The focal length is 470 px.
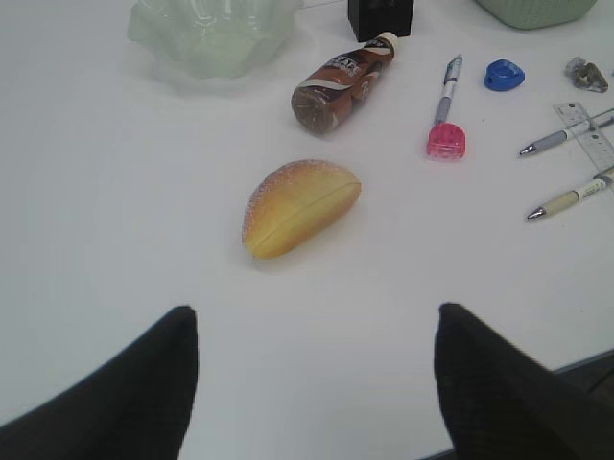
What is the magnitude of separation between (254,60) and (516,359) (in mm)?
569

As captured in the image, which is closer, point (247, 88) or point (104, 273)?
point (104, 273)

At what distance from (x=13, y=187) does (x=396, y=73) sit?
0.45 meters

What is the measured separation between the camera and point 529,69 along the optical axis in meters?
0.57

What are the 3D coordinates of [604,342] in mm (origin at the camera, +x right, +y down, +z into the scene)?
(225, 97, 360)

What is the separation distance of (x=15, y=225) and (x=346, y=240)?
0.32 meters

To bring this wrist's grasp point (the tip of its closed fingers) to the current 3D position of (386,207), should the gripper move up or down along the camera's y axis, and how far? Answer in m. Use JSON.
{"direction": "up", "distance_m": 0.038}

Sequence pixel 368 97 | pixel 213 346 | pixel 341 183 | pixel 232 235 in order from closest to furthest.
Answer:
pixel 213 346 < pixel 341 183 < pixel 232 235 < pixel 368 97

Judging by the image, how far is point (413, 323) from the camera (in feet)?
1.24

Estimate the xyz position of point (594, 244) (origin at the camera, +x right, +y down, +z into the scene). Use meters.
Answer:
(0.249, 0.027, 0.414)

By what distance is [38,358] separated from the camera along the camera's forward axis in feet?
1.23

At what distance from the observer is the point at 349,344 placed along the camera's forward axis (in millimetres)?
369

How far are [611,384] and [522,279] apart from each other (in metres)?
0.10

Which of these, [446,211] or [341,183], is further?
[446,211]

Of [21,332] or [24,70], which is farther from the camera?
[24,70]

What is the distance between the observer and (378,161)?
488mm

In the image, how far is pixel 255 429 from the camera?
33.4 centimetres

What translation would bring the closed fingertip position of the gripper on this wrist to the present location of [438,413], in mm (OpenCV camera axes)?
(90, 109, 214)

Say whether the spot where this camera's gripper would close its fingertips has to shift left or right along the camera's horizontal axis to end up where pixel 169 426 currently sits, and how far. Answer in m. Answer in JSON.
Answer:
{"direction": "left", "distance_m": 0.031}

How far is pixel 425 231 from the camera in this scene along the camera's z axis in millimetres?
431

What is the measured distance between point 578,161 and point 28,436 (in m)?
0.52

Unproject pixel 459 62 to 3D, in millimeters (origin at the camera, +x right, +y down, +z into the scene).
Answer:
(183, -183, 574)

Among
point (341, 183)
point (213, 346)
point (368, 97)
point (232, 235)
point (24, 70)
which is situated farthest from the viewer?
point (24, 70)

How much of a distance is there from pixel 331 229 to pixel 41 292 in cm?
25.9

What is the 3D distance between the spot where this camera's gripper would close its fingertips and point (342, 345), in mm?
259

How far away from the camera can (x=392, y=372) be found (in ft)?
1.16

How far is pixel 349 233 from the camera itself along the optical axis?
1.421 feet
